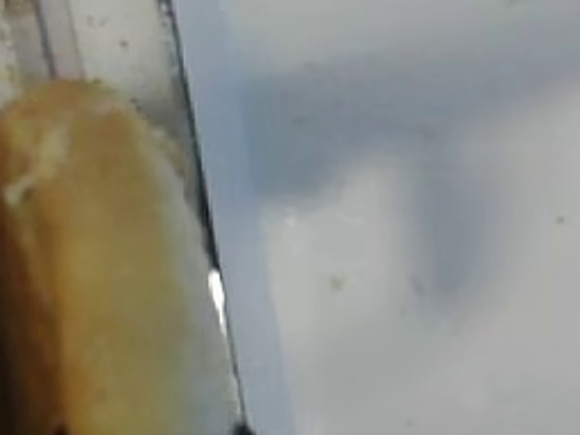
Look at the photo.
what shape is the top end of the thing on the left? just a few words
rounded, like a dome
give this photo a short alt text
blurry close-up of a yellowish-brown object beside a pale surface
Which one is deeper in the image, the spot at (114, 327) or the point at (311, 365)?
the point at (311, 365)
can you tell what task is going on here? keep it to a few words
not clear, maybe handling food
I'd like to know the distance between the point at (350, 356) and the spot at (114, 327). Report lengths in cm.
11.6 centimetres
